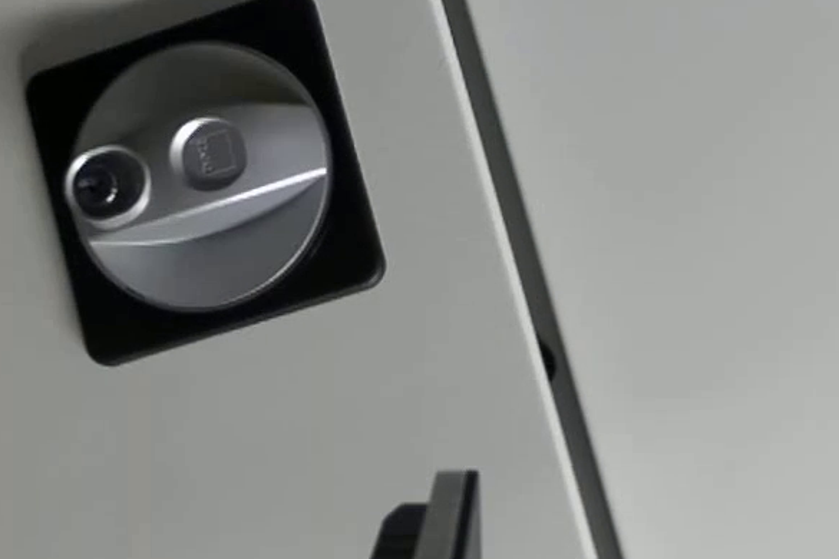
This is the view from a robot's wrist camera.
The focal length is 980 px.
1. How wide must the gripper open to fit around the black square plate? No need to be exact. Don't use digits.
Nine centimetres.
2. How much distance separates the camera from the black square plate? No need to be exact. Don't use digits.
Twenty-seven centimetres.
